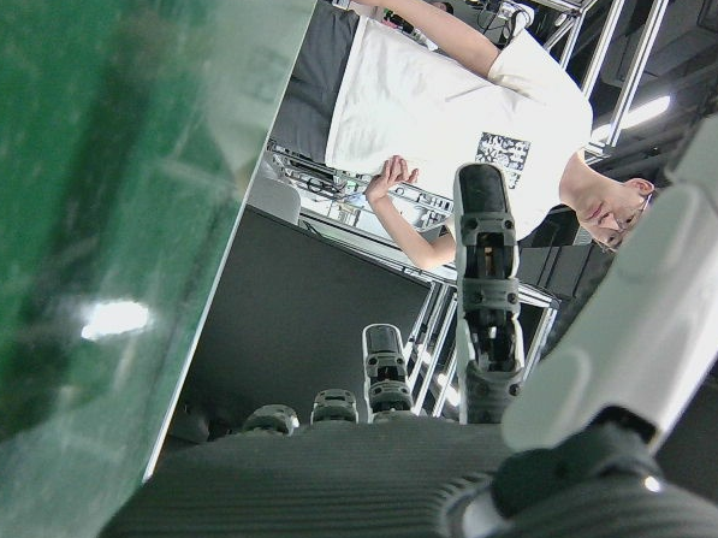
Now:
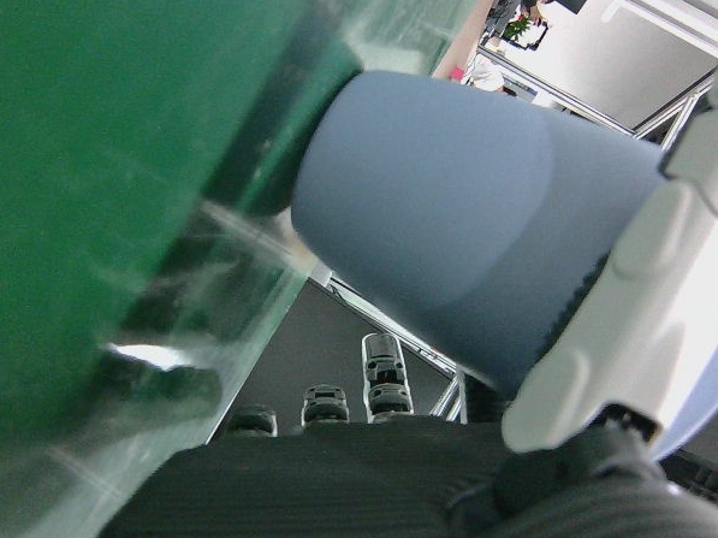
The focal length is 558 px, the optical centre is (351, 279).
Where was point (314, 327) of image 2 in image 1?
[282, 263]
